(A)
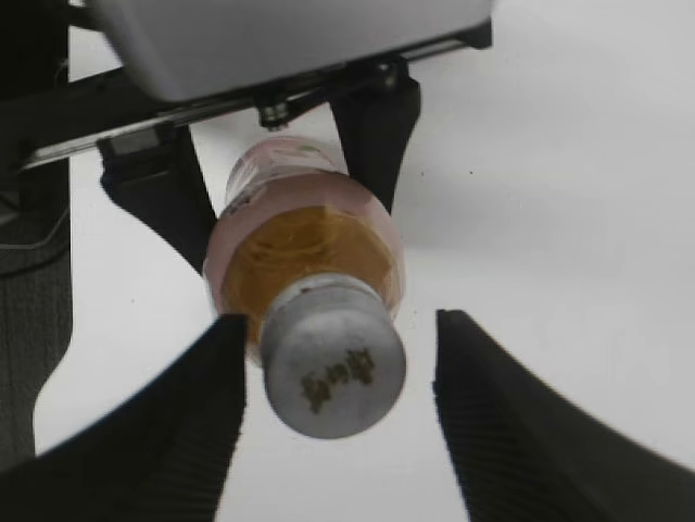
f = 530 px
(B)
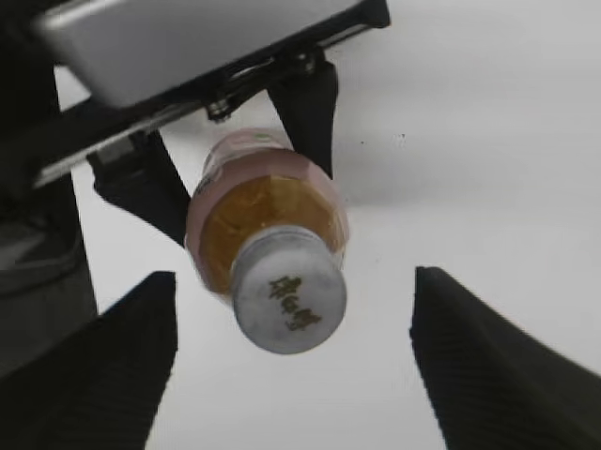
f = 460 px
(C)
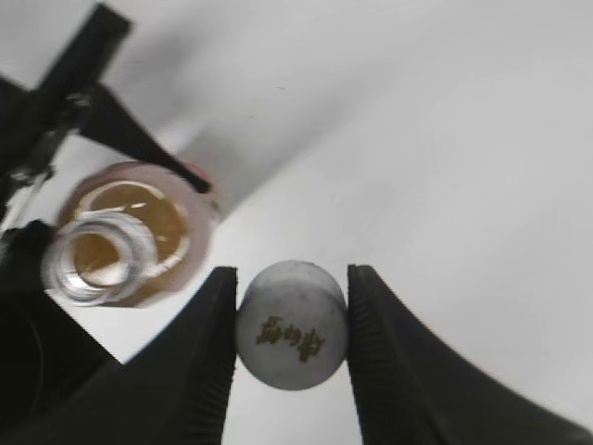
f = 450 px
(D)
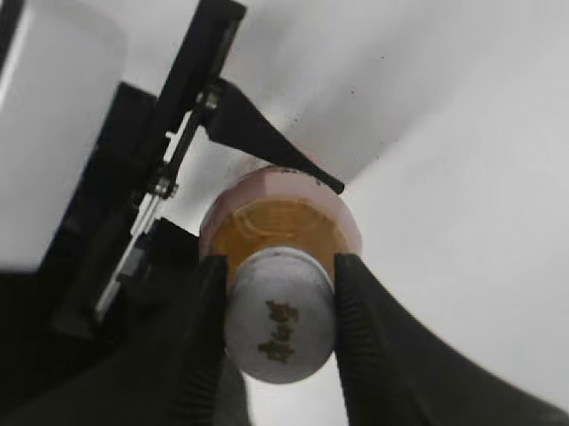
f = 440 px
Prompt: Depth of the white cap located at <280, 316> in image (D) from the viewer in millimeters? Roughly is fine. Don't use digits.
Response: one hundred six millimetres

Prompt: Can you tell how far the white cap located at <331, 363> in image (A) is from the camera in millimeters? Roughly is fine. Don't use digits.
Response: one hundred three millimetres

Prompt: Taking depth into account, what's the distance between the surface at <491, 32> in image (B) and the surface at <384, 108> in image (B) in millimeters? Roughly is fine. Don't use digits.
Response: ninety-four millimetres

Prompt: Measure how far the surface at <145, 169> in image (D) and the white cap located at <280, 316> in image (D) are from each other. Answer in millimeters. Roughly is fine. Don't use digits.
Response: seventy-six millimetres

